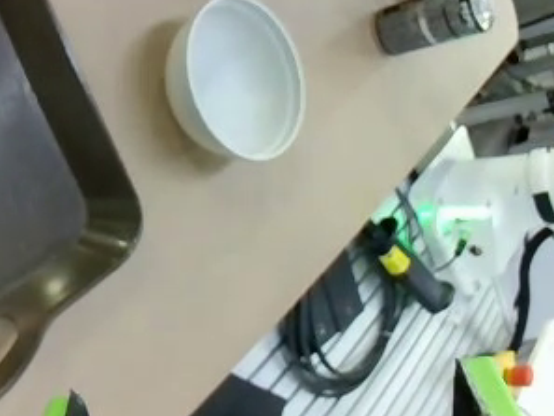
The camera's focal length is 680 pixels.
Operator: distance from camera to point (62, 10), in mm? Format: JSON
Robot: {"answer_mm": 397}
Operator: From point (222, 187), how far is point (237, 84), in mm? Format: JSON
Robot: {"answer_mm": 77}
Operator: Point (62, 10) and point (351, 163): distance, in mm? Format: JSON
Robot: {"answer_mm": 319}
